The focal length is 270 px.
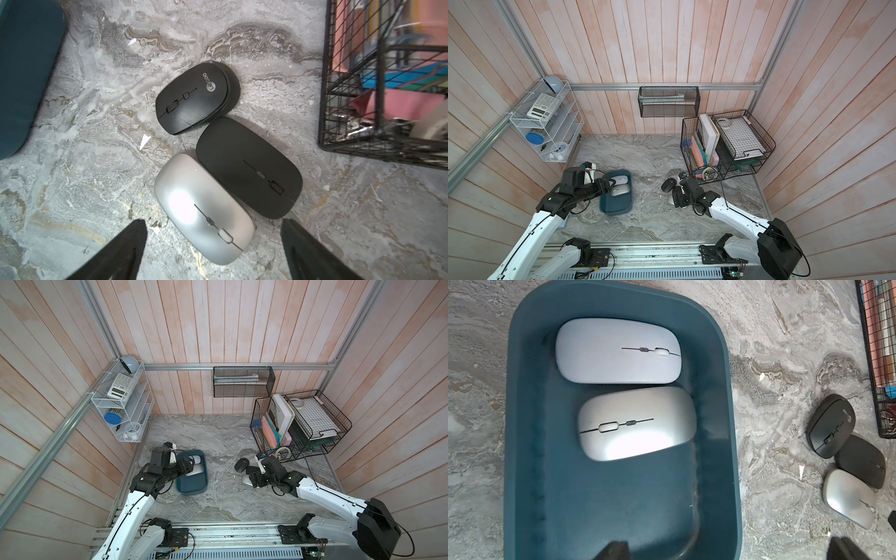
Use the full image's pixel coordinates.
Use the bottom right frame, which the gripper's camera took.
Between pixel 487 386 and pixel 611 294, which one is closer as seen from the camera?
pixel 611 294

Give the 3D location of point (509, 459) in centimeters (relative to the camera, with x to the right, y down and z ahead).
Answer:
(-9.5, 2.1, 19.4)

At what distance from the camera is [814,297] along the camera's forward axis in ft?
1.25

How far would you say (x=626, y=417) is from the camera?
25.6 centimetres

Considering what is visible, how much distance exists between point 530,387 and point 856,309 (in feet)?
1.64

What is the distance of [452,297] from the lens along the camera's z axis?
0.25 meters

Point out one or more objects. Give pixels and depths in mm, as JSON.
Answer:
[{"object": "storage box", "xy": [712, 406], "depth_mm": 269}]

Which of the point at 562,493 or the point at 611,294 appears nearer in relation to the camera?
the point at 611,294

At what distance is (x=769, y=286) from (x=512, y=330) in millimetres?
310

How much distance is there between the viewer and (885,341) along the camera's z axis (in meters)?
0.39

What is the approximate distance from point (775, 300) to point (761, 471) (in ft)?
0.74

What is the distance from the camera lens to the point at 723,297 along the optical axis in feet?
1.07

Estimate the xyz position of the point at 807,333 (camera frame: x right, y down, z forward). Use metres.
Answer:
(0.206, -0.123, 0.371)

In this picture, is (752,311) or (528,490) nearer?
(528,490)

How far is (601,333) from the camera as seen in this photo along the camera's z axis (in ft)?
0.84

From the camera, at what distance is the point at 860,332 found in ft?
1.37

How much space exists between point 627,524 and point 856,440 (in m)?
0.33

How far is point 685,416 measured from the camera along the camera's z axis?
0.28 m
